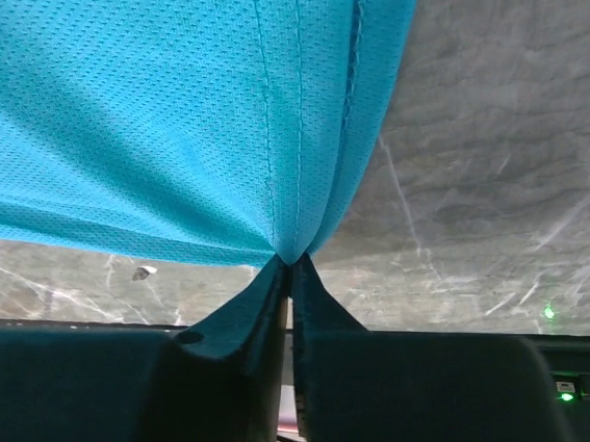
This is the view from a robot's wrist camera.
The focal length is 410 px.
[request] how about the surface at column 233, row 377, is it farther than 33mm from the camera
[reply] yep
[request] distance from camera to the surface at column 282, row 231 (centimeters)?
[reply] 12.5cm
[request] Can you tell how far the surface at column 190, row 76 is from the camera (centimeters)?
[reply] 8.5cm
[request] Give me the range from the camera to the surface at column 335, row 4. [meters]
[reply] 0.068m
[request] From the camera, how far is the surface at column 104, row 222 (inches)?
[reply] 5.6in
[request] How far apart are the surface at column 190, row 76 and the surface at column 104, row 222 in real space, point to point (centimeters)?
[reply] 7.8cm
